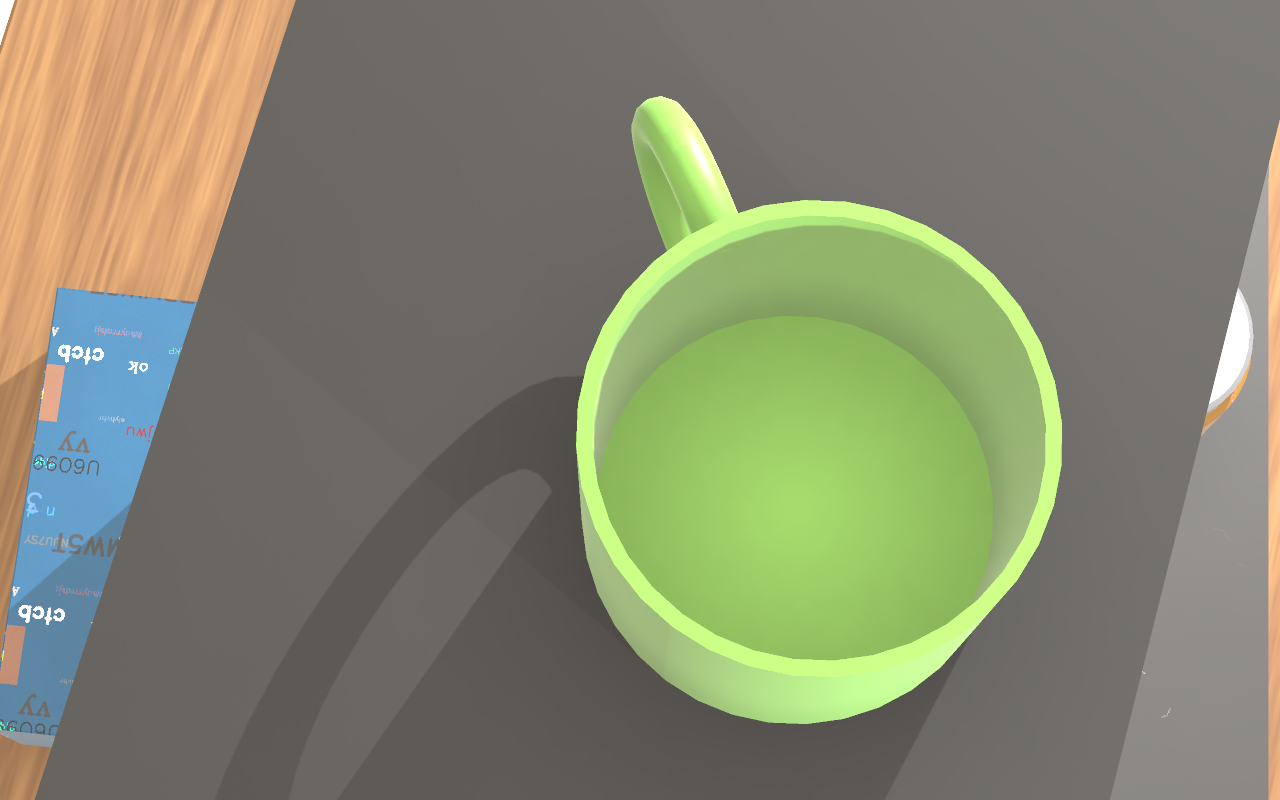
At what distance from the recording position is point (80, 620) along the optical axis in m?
1.224

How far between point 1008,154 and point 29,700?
684 millimetres

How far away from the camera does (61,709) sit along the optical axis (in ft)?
3.990

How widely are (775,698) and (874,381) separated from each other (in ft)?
0.282

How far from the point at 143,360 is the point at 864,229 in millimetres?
731

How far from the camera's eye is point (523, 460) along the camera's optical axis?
631mm

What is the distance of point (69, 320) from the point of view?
1.251 metres

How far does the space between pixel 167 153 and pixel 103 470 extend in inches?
6.83

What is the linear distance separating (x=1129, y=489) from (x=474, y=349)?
144mm

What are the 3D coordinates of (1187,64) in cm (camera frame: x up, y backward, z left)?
(7.4, -65.1, -12.1)

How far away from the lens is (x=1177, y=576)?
51.15 inches

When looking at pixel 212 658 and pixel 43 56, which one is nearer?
pixel 212 658

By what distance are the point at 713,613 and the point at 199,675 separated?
4.29 inches

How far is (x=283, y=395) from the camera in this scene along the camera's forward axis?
63.4cm

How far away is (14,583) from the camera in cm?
122.7

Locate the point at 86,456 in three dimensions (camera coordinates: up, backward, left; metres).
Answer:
(-0.024, -1.239, 0.232)

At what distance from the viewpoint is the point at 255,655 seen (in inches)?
24.49

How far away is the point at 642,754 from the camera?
2.028 ft

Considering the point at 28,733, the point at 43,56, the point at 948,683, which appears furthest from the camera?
the point at 43,56

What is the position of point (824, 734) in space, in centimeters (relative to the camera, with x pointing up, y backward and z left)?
(-7.0, -61.9, -3.9)

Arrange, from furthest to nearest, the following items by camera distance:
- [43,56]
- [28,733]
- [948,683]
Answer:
[43,56], [28,733], [948,683]

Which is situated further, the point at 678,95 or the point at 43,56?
the point at 43,56

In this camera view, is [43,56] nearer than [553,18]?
No
